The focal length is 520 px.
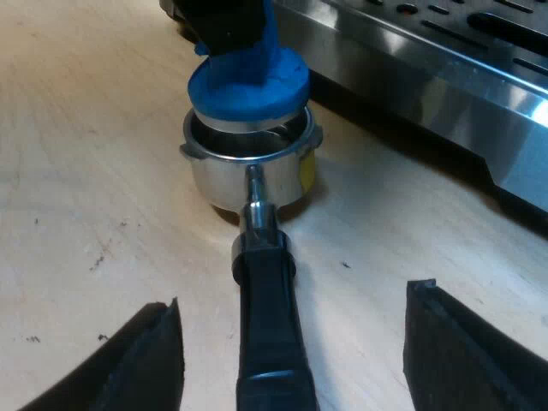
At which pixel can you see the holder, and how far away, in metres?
(248, 175), 0.219 metres

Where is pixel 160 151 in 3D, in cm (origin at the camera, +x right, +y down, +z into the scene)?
(-6.5, -3.4, 28.1)

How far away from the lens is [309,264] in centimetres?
23.3

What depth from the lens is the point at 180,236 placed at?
9.57 inches

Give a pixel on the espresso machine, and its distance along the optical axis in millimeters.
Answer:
[445,77], 240 millimeters

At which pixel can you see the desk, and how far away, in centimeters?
(77,170), 27.1 centimeters

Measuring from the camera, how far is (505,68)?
23.5cm

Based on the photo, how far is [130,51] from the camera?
0.342 metres

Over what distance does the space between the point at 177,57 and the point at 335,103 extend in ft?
0.356

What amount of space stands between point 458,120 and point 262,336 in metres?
0.138

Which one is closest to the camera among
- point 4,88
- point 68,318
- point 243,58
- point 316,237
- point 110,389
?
point 110,389

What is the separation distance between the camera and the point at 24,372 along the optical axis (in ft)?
0.655

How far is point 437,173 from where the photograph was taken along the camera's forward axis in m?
0.272

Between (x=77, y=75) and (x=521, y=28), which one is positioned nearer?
(x=521, y=28)

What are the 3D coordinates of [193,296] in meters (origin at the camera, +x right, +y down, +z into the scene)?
(-0.038, 0.035, 0.222)

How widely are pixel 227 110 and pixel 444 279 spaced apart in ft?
0.386

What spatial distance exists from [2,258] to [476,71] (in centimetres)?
22.7

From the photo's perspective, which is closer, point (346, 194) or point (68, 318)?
point (68, 318)

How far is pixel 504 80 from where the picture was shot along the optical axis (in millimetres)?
231

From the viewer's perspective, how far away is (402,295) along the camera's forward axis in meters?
0.222
